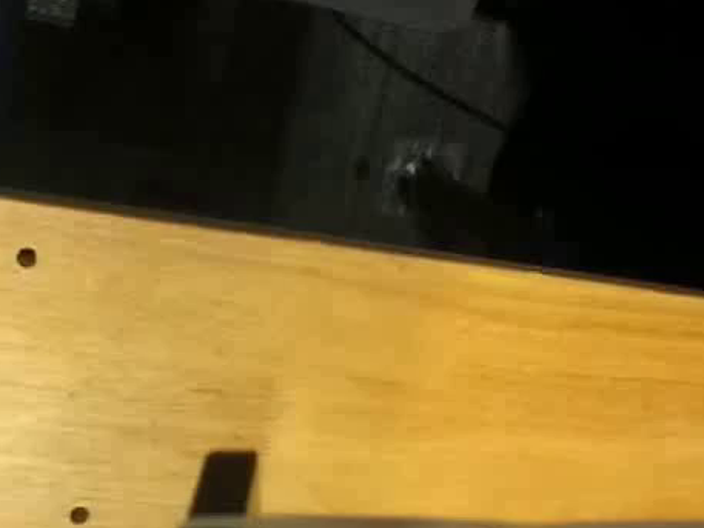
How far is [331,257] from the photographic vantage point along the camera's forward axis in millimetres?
529

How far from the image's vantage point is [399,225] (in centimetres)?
137.4

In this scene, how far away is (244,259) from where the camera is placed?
520 mm

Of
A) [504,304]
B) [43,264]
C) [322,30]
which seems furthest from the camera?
[322,30]

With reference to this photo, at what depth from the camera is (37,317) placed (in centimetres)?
50.6

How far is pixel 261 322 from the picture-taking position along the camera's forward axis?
530 mm

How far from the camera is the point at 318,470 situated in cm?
55.9

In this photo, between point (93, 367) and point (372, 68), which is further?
point (372, 68)

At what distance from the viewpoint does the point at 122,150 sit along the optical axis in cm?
128.2

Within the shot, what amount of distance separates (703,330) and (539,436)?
100 mm

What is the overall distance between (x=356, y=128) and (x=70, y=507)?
2.827 ft

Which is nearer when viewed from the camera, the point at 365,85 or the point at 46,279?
the point at 46,279

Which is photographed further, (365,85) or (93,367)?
(365,85)

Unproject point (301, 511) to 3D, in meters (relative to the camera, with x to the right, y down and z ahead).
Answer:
(-0.026, 0.125, 0.562)

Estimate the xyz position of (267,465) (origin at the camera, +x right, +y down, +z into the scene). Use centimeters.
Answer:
(-4.2, 10.0, 55.3)

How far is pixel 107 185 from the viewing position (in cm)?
128.8

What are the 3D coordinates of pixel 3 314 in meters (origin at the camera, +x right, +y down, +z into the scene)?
(-0.155, 0.023, 0.503)

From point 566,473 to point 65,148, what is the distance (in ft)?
2.75

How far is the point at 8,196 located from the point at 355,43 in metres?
0.88

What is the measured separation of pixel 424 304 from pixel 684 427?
0.546 ft

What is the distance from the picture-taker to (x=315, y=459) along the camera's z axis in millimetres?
557

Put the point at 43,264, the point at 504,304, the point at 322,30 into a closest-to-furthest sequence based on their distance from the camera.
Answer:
the point at 43,264
the point at 504,304
the point at 322,30

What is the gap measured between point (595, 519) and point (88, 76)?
2.786 ft
